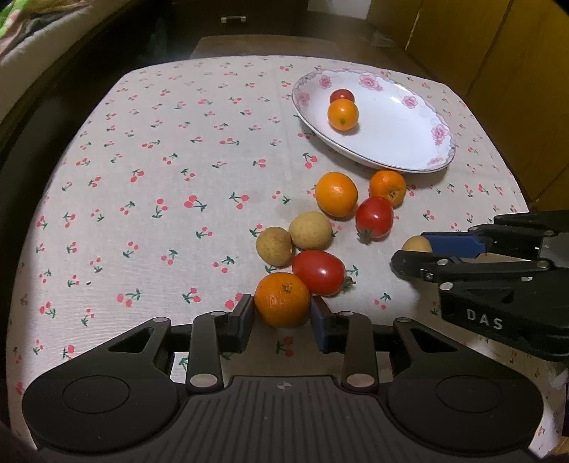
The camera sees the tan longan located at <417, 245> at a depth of 17.6 centimetres.
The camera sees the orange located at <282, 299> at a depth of 15.0 centimetres.
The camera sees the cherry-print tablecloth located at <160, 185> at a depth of 21.0 centimetres.
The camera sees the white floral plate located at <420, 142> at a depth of 26.4 centimetres.
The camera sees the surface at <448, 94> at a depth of 35.8 centimetres.
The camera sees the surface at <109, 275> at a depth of 16.8 centimetres.
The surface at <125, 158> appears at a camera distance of 22.1 centimetres.
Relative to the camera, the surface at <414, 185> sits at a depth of 23.9 centimetres.
